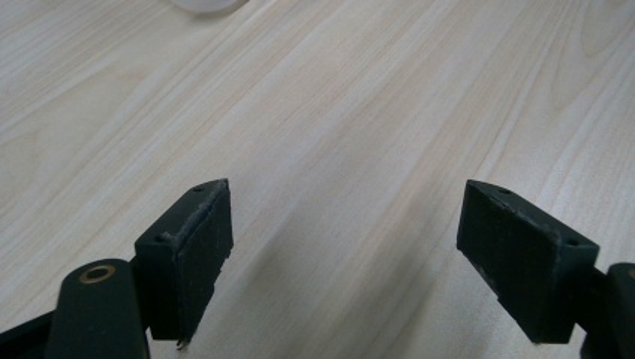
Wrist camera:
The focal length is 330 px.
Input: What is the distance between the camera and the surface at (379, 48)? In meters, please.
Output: 0.163 m
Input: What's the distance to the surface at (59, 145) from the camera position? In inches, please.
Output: 5.7 in
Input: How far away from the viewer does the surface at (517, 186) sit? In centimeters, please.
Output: 13.2 cm
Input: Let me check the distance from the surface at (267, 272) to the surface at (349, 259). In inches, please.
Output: 1.2 in
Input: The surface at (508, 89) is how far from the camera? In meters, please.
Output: 0.151 m
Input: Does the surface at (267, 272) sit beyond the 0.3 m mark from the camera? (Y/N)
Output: N
